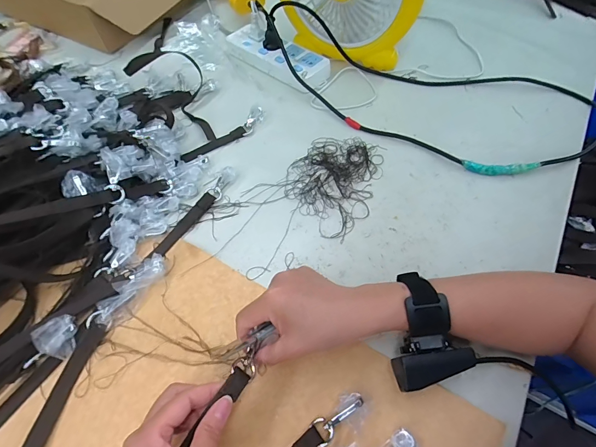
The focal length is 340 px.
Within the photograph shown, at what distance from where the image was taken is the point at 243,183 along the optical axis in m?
0.475

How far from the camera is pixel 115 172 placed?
42.3 cm

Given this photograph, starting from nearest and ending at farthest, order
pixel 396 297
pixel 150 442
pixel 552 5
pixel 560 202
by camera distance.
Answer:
1. pixel 150 442
2. pixel 396 297
3. pixel 560 202
4. pixel 552 5

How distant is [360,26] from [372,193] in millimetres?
295

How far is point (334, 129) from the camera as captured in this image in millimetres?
509

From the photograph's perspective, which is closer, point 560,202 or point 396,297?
point 396,297

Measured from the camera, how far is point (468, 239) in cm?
39.5

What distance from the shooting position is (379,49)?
0.551 meters

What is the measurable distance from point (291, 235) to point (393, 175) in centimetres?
16.6

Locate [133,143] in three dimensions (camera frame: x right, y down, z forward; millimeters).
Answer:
(-214, -105, 455)

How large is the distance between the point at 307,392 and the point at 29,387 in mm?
275

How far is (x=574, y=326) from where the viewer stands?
26.6 centimetres

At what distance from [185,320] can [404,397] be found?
0.775ft

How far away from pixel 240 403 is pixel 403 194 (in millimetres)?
304

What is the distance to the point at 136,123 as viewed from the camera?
0.513 metres

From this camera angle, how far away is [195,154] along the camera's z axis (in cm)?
50.5

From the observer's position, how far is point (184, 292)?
1.277 ft

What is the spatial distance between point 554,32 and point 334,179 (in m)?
0.584

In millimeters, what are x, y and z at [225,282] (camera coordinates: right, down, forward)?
(-82, 68, 394)

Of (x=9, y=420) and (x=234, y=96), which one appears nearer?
(x=9, y=420)

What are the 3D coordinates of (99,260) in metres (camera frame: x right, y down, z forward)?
(-0.228, 0.043, 0.407)

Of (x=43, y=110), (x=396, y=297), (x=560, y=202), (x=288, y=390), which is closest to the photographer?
(x=396, y=297)

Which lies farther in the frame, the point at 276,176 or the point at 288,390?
the point at 276,176
